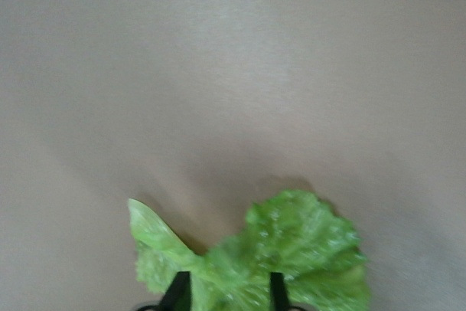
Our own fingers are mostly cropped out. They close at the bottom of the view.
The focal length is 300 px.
Q1. Compute the distance along the gripper's forward axis from the finger tips to the leaf at (257, 269). [millimetres] Return JSON.
A1. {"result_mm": 32}

Q2. From the jaws, how far left or right is the leaf at (257, 269)? [millimetres] Return JSON. Positive means right.
A2. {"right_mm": 17}

